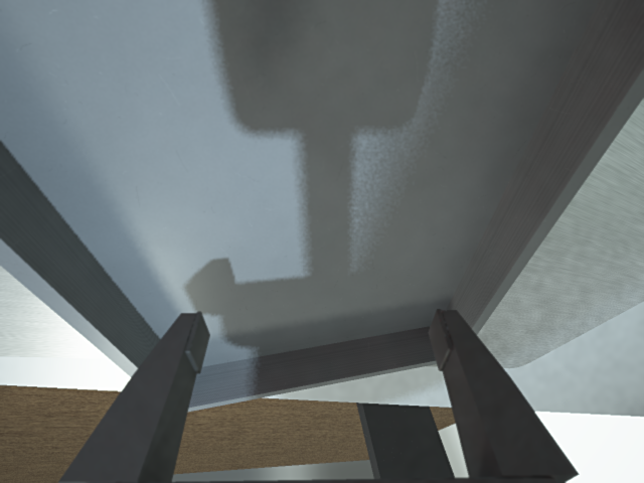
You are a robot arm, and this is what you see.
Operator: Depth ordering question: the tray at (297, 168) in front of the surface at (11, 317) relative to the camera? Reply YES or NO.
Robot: YES
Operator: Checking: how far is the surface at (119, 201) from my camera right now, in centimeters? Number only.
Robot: 12.0
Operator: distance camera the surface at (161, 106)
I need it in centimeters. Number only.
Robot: 9.9
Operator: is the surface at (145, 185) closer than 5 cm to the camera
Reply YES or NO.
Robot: NO
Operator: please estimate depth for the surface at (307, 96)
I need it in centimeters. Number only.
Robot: 10.4
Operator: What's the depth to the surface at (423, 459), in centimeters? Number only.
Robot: 132.7
